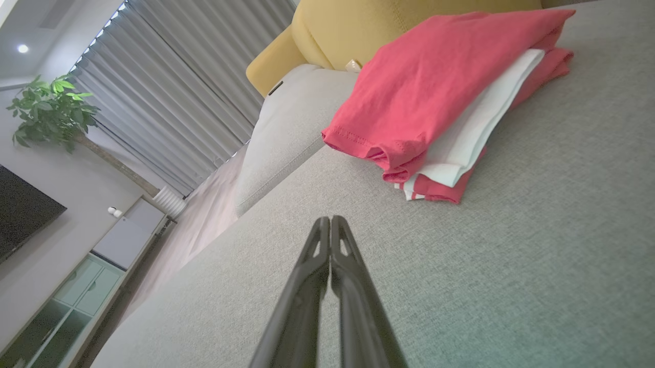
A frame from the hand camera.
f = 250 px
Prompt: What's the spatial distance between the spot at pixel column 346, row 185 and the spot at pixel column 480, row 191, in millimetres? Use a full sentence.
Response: The spot at pixel column 480, row 191 lies at a distance from the spot at pixel column 346, row 185 of about 137 millimeters.

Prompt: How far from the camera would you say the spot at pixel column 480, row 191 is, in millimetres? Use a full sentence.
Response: The camera's distance to the spot at pixel column 480, row 191 comes out to 175 millimeters.

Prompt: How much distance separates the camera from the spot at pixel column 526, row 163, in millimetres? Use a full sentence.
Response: The spot at pixel column 526, row 163 sits 168 millimeters from the camera.

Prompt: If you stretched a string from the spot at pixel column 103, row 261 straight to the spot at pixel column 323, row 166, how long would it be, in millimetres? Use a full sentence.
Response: Measured point to point, the spot at pixel column 103, row 261 and the spot at pixel column 323, row 166 are 2573 millimeters apart.

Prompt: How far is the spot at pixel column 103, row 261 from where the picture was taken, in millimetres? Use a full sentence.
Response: The estimated depth of the spot at pixel column 103, row 261 from the camera is 2050 millimeters.

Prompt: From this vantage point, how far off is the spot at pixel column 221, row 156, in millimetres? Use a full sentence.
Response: The spot at pixel column 221, row 156 sits 3849 millimeters from the camera.

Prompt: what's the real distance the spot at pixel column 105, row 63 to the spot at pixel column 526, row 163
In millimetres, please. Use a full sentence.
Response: In the real scene, the spot at pixel column 105, row 63 and the spot at pixel column 526, row 163 are separated by 4440 millimeters, point to point.

